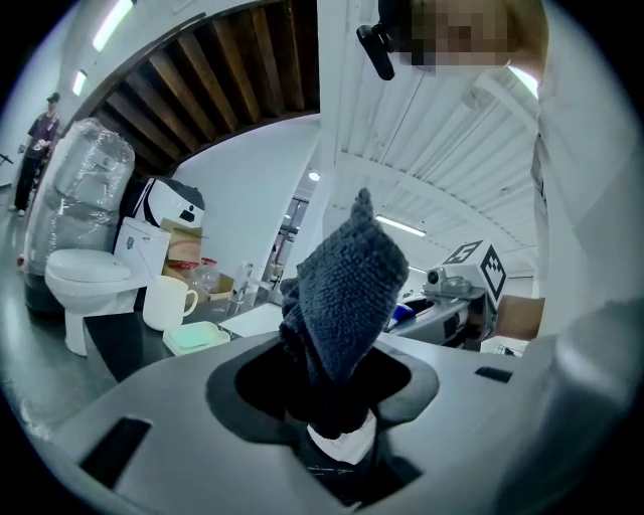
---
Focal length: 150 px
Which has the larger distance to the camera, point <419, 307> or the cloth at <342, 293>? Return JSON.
{"answer": "point <419, 307>"}
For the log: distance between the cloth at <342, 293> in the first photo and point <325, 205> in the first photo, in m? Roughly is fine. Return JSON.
{"answer_m": 2.3}
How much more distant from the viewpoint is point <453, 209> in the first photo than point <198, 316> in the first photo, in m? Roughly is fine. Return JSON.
{"answer_m": 1.7}
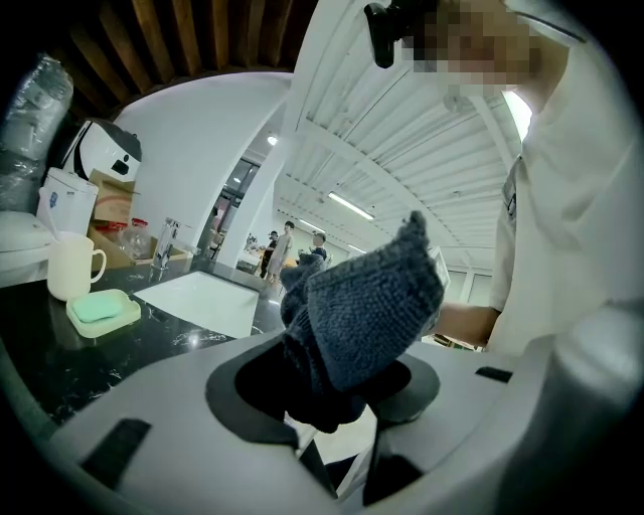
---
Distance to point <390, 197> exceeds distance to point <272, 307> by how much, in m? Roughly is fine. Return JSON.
{"answer_m": 2.2}
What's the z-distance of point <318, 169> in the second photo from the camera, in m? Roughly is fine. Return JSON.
{"answer_m": 2.8}
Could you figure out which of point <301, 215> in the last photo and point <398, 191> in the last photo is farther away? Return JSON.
{"answer": "point <301, 215> in the last photo"}
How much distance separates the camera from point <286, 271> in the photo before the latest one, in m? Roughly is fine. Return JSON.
{"answer_m": 2.2}
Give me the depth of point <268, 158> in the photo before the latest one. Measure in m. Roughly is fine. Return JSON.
{"answer_m": 1.4}
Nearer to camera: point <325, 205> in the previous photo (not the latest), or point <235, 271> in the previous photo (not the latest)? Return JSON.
{"answer": "point <235, 271> in the previous photo (not the latest)"}
